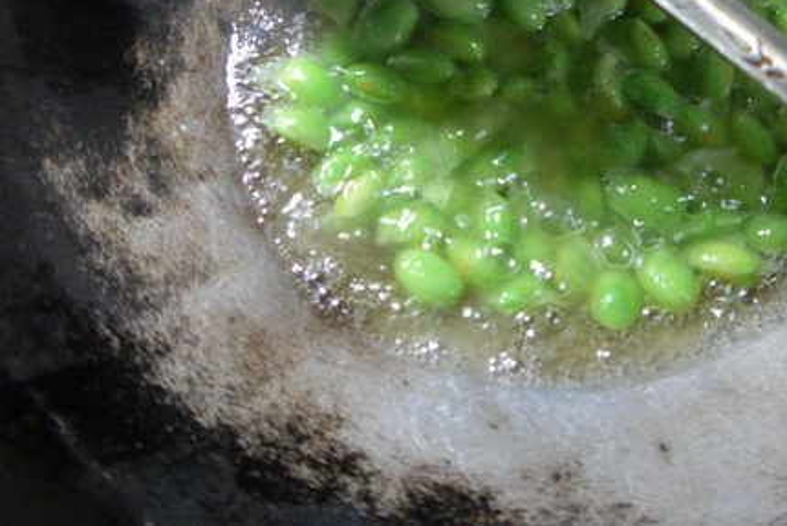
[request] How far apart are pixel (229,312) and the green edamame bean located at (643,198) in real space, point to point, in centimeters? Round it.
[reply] About 9 centimeters
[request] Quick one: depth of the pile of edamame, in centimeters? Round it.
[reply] About 37 centimeters
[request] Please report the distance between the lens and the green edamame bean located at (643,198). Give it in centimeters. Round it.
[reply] About 36 centimeters
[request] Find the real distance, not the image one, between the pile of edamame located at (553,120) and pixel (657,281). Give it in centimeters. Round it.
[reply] About 4 centimeters
